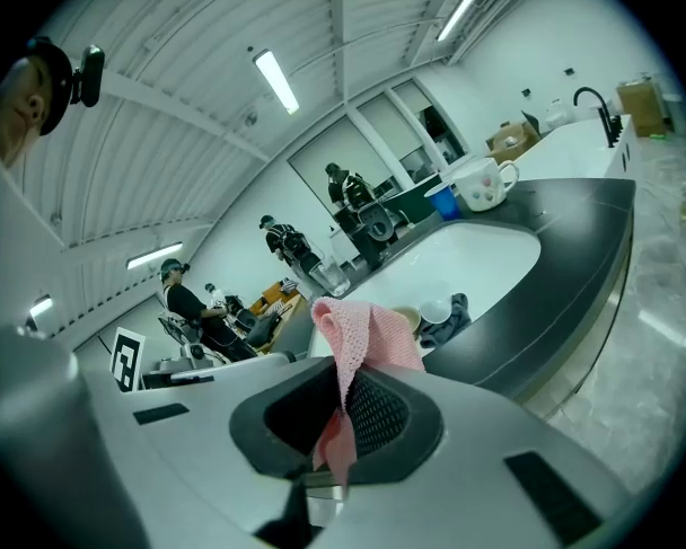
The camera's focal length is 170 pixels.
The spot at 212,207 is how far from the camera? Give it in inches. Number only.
119.5

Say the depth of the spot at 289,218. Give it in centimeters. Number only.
343.4

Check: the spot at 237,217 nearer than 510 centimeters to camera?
Yes.

